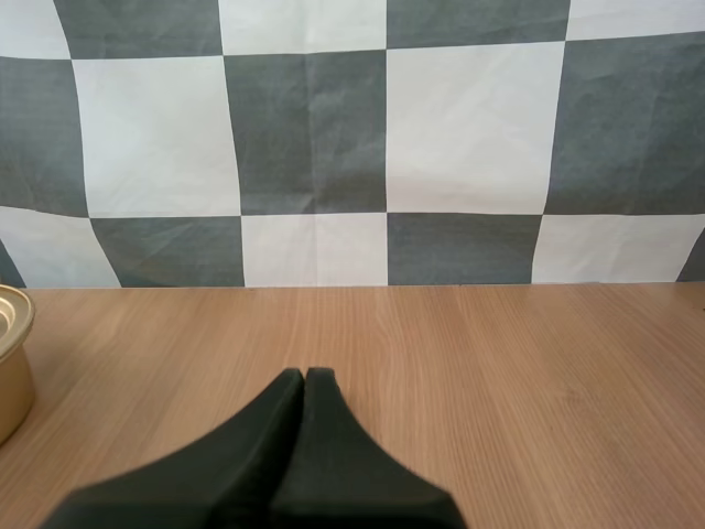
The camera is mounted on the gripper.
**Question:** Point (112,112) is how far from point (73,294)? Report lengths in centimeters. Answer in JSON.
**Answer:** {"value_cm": 19.8}

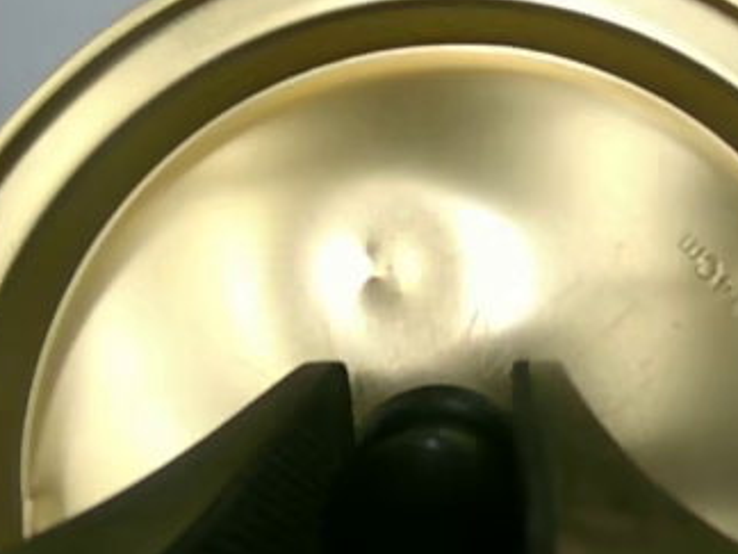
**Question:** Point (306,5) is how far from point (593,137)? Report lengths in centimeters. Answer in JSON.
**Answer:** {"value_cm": 5.4}

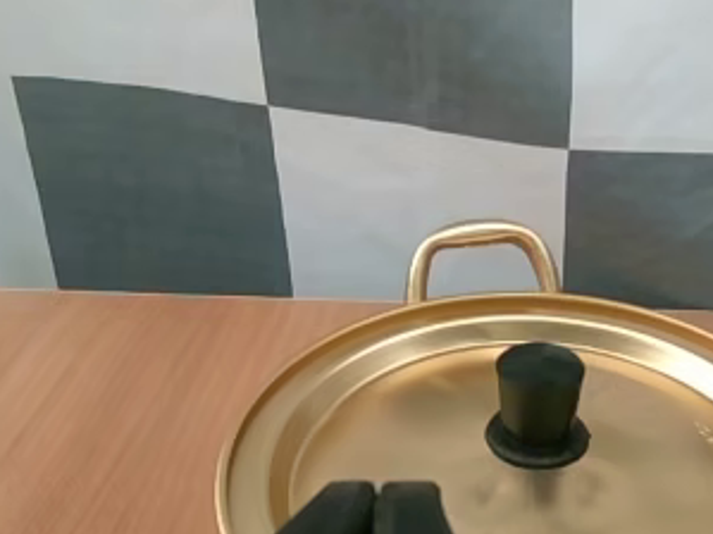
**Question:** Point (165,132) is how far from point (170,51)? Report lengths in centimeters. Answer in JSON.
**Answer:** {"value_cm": 4.6}

